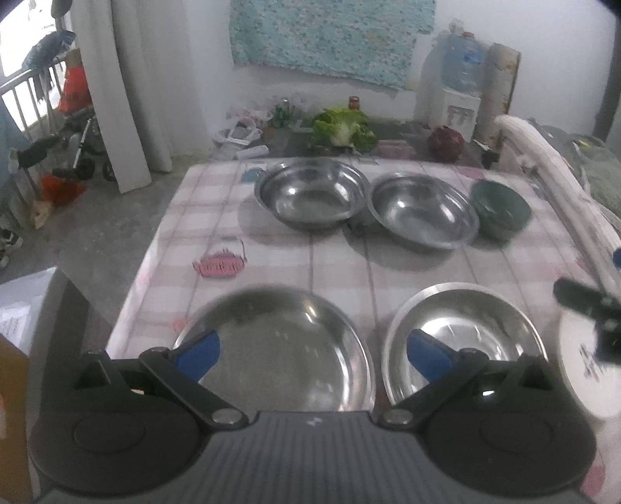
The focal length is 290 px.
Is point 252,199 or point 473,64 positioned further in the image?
point 473,64

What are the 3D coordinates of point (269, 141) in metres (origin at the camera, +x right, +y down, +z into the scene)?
(-0.265, -0.753, 1.652)

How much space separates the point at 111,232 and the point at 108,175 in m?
0.540

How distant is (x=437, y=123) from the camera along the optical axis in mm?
1701

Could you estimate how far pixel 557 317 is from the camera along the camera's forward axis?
0.296 metres

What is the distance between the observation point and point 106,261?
1043 millimetres

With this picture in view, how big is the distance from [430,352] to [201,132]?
180.2cm

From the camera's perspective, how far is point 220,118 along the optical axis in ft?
5.508

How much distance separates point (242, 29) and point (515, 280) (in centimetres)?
212.7

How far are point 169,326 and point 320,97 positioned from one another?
1987mm

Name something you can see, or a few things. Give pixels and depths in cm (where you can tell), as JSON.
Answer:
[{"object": "white plate", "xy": [582, 372]}, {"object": "green ceramic bowl", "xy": [501, 207]}, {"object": "water dispenser", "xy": [460, 85]}, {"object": "pink-checked tabletop", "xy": [342, 268], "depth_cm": 36.4}, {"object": "steel bowl", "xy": [423, 211], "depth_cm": 42.0}, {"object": "red cabbage", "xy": [446, 142], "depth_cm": 61.7}]

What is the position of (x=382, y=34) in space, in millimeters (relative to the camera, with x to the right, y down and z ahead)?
(462, -1523, 1431)

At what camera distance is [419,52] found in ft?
4.881

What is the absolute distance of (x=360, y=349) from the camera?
260 mm

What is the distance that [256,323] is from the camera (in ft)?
0.972

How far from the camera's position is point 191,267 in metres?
0.369

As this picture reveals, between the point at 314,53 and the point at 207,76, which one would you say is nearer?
the point at 207,76

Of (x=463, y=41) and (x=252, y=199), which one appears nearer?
(x=252, y=199)
